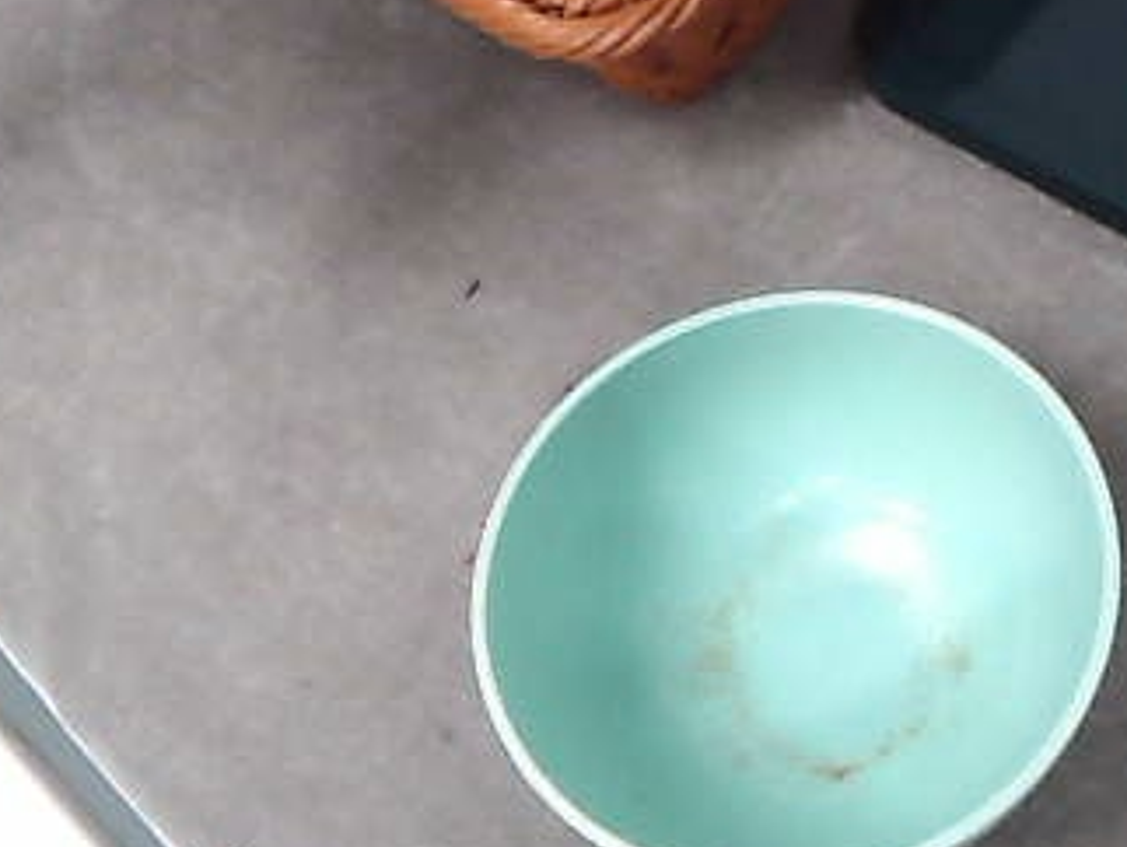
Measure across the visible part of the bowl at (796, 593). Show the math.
Physical size ≈ 11.9 cm
Edges: (474, 593), (1118, 593)
Size in pixels = 1118 − 474 = 644 px
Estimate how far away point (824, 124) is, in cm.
39.5
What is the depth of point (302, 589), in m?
0.393
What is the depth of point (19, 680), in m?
0.414
